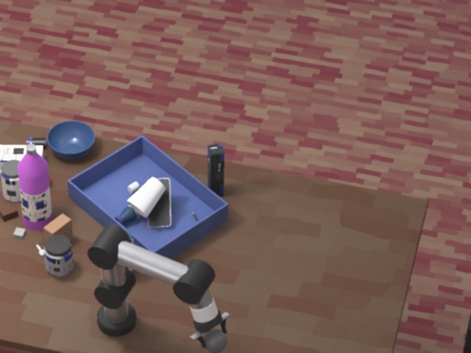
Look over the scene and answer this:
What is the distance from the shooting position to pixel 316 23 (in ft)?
23.730

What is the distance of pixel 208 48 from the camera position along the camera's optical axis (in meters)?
7.107

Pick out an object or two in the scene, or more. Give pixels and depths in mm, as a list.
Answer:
- box (215, 168): 5240 mm
- block (9, 213): 5230 mm

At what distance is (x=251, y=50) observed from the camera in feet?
23.309

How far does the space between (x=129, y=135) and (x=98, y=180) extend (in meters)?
1.379

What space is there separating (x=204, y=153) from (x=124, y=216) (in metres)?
1.494

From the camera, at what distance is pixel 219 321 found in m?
4.788

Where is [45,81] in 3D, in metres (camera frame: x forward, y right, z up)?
(6.951, -0.763, 0.384)

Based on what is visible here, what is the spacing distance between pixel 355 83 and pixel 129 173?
181.4cm

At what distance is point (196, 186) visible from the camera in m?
5.298

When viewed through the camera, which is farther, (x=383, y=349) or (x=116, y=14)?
(x=116, y=14)

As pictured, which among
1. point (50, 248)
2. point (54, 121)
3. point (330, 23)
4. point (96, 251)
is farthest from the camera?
point (330, 23)

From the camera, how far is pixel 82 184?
17.472ft

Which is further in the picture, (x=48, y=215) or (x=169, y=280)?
(x=48, y=215)

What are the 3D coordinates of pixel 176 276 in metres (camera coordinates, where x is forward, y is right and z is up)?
(4.705, -0.159, -0.272)

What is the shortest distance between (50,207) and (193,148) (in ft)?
5.117

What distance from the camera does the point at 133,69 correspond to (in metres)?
7.010

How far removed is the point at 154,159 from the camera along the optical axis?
5.415 m
